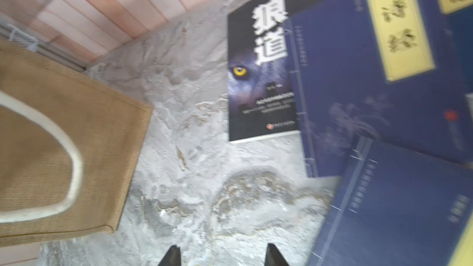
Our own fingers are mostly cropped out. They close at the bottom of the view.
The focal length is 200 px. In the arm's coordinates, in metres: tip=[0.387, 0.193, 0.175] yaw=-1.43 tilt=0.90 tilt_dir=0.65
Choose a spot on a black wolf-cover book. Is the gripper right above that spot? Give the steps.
Black wolf-cover book: at (259, 83)
Going straight down, the gripper lands at: (300, 228)
Error right in the image ≈ -0.032 m
Error up in the image ≈ 0.178 m
Image right, in the arm's axes = (cos(yaw), sin(yaw)) = (cos(-1.43), sin(-1.43)) = (0.140, -0.990)
Image up, in the arm's axes = (-sin(yaw), cos(yaw)) = (0.990, 0.140)
Move = error right * image right + error up * image up = -0.032 * (0.140, -0.990) + 0.178 * (0.990, 0.140) = (0.172, 0.057) m
Goal = tip + move = (0.387, 0.193) + (0.172, 0.057) = (0.559, 0.250) m
Distance to move = sqrt(0.172^2 + 0.057^2) = 0.181 m
Lined up (within 0.02 m)? 0.181 >= 0.02, so no
